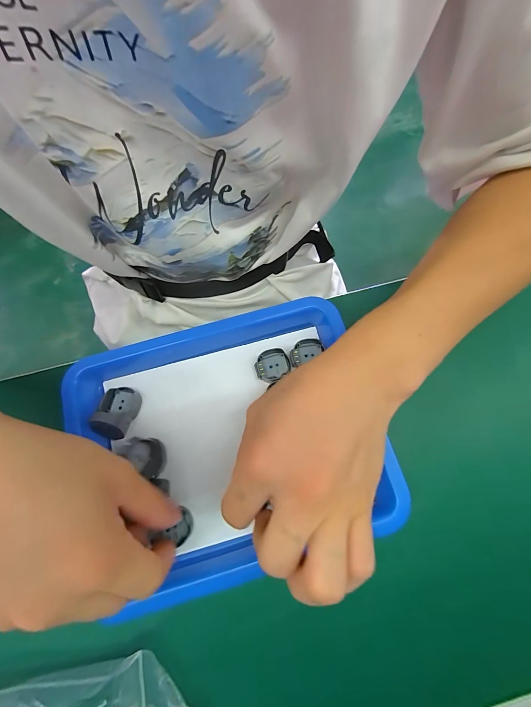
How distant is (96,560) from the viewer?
0.130m

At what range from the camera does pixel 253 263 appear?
0.295m

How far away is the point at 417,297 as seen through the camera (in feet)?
0.603

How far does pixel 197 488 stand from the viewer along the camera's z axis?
0.227 meters

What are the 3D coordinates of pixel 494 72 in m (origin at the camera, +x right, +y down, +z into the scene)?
(0.127, -0.157, 0.169)

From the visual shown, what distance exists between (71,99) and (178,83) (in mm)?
59

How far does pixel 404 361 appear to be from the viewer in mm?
165

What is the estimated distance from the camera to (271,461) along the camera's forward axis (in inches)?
5.70

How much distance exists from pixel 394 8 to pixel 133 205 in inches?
7.06

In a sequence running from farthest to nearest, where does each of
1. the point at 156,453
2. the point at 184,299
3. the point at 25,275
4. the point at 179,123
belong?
the point at 25,275
the point at 184,299
the point at 156,453
the point at 179,123

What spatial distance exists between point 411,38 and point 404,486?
258mm

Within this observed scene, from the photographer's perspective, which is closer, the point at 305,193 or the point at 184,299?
the point at 305,193

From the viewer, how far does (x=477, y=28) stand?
157mm

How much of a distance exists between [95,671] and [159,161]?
32.4 centimetres

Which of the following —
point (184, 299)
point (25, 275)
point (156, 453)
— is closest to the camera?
point (156, 453)

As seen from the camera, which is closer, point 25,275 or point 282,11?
point 282,11

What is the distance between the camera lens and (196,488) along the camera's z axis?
22.7 centimetres

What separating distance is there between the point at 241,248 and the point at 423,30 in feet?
0.552

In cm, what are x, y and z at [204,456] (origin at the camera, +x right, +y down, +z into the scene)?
(-4.7, 7.9, 23.6)

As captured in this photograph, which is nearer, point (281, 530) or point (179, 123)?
point (281, 530)

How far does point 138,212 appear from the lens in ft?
0.714

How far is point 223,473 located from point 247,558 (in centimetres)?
5.7

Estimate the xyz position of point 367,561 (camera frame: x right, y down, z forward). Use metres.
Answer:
(0.049, 0.100, 0.146)
